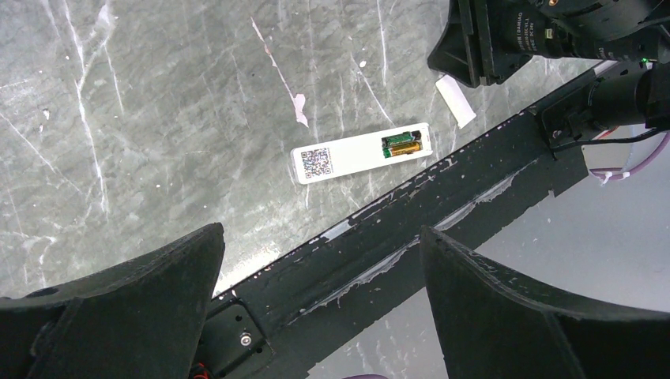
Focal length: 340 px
The surface at column 529, row 130 appears at a camera distance of 0.426 metres.
The distance from the camera to the surface at column 540, row 288 is 0.081 metres.
Looking at the surface at column 637, row 177 and the surface at column 453, row 280, the camera sits closer to the surface at column 453, row 280.
The surface at column 360, row 130 lies at roughly 0.360 metres from the camera.
The distance of the surface at column 529, row 130 from the surface at column 453, row 280 is about 0.395 metres.
The straight-line distance between the surface at column 360, row 130 and the surface at column 637, row 177 is 0.431 metres.
Measured in 3D, the distance from the surface at column 561, row 126 to the surface at column 471, row 73 is 0.206 metres.
